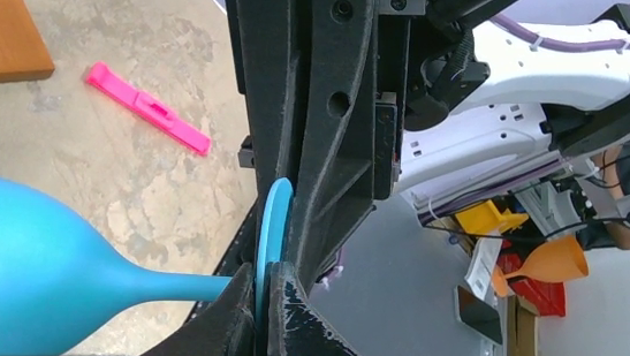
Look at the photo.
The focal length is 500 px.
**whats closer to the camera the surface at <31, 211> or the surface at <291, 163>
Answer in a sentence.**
The surface at <31, 211> sits closer.

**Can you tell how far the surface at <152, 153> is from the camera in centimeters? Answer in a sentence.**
The surface at <152, 153> sits about 55.2 centimetres away.

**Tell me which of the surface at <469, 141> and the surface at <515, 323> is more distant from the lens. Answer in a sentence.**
It's the surface at <515, 323>.

